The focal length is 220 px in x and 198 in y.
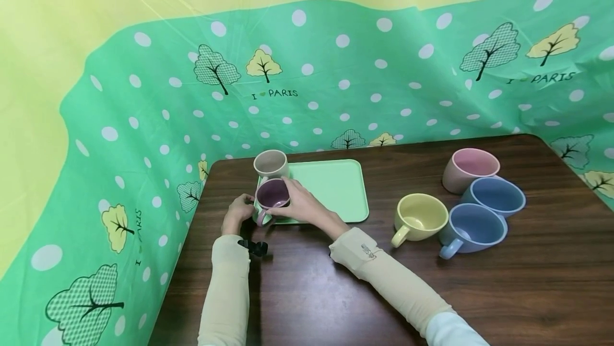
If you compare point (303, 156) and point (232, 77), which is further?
point (303, 156)

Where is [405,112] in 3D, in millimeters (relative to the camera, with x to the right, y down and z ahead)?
(276, -175, 581)

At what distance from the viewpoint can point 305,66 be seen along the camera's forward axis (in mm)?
482

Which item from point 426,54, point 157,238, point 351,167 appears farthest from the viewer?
point 351,167

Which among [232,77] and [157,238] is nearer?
[157,238]

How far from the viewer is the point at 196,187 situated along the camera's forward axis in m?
0.678

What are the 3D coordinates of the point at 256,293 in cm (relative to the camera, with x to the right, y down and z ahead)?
(-9.4, 29.1, 49.1)

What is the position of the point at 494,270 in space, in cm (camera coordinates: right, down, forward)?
(38.8, 21.4, 44.5)

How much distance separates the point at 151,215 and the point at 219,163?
0.366m

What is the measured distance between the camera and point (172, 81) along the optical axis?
51.5 centimetres

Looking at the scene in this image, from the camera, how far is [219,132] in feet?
2.216

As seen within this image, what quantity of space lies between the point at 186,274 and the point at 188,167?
30.7cm

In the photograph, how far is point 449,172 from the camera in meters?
0.535

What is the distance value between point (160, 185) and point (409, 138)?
68.3 cm

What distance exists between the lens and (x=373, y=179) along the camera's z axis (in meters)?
0.614

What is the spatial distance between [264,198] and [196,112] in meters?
0.317

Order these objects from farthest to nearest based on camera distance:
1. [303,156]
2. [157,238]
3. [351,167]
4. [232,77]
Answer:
1. [303,156]
2. [351,167]
3. [232,77]
4. [157,238]

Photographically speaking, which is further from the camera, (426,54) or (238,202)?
(238,202)

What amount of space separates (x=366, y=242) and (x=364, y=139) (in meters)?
0.389

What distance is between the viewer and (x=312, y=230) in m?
0.566

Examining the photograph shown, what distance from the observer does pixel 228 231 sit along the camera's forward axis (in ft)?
1.543

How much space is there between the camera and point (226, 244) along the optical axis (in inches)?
16.93

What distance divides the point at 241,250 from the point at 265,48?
0.449m
